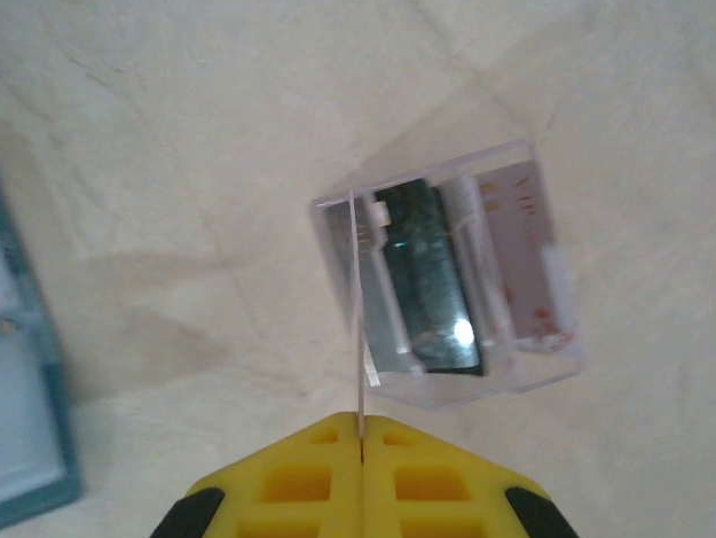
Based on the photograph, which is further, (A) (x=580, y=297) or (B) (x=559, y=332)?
(A) (x=580, y=297)

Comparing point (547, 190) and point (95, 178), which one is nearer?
point (95, 178)

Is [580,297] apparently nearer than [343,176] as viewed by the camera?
No

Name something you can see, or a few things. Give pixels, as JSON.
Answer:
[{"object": "credit card", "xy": [361, 338]}, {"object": "clear box", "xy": [544, 224]}]

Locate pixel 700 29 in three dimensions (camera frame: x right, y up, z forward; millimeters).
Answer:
(207, 144, 271)

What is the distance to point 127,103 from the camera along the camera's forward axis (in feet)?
0.652

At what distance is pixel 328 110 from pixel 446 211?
0.082m

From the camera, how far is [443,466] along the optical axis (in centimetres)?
7.0

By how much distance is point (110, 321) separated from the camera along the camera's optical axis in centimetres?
20.4

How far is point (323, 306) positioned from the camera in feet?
0.746

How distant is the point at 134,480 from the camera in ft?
0.694

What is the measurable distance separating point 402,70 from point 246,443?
0.203 metres

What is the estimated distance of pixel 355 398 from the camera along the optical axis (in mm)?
235

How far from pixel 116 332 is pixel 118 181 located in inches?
2.69

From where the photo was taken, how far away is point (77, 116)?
0.638ft

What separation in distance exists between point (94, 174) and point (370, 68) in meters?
0.139

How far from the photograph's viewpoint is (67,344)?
0.200m

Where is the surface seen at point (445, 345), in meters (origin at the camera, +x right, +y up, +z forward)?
(0.038, -0.034, 0.197)
